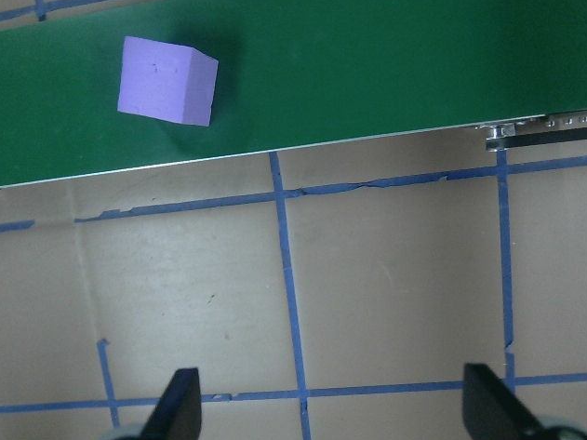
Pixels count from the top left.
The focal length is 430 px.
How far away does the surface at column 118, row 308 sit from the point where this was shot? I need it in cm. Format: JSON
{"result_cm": 53.0}

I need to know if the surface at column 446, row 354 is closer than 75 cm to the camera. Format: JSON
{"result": true}

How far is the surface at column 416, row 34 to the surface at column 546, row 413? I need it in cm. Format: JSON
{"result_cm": 44.0}

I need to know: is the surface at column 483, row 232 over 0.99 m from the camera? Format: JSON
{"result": false}

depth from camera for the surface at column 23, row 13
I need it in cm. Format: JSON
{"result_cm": 48.4}

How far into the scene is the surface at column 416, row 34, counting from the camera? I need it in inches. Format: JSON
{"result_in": 14.8}

